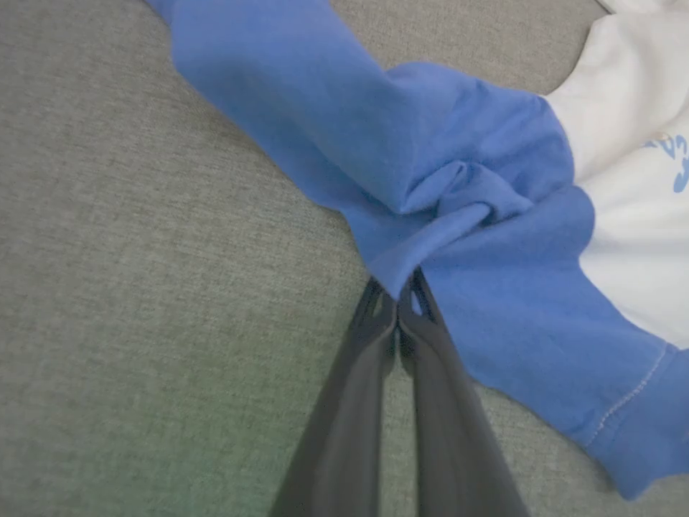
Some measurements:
Q: What distance separates the spot at <686, 26> from the camera (centimetres)?
A: 18.5 cm
Q: What distance separates the spot at <183, 99> from the camera (centimetres)?
A: 12.7 cm
Q: What distance separates the shoulder at pixel <461, 189> from the camera (centimetres)?
A: 12.1 cm
Q: What distance separates the spot at <533, 366> from the camera (centimetres)?
A: 11.4 cm
Q: What distance separates the spot at <30, 270> from the camera (centimetres)?
A: 10.5 cm
Q: What distance separates the spot at <164, 95> from the camera (centimetres)?
A: 12.7 cm
Q: Give me the depth of the spot at <163, 179>. In centimetres, please.
A: 11.7 cm
Q: What's the depth of the spot at <516, 104> in this frame (centimetres)?
A: 13.3 cm
